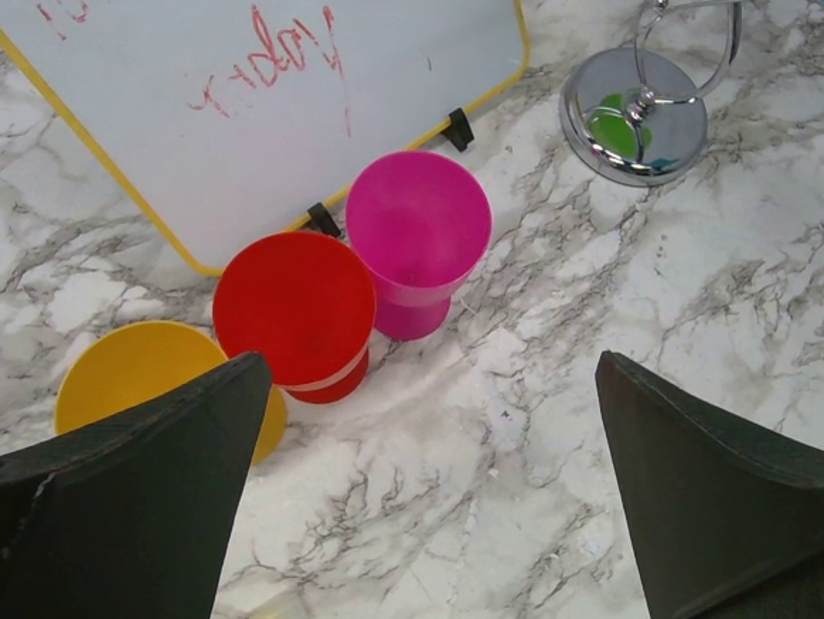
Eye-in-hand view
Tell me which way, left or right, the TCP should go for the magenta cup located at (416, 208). Left.
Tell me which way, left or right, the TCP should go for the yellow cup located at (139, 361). Left.
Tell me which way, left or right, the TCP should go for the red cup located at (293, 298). Left.
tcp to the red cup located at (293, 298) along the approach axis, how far ~14 centimeters.
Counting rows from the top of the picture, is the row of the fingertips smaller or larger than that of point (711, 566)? Smaller.
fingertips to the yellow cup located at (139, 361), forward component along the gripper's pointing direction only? ~8 centimeters.
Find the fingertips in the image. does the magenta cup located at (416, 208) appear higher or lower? Higher.
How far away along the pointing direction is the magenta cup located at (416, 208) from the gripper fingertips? ~20 centimeters.
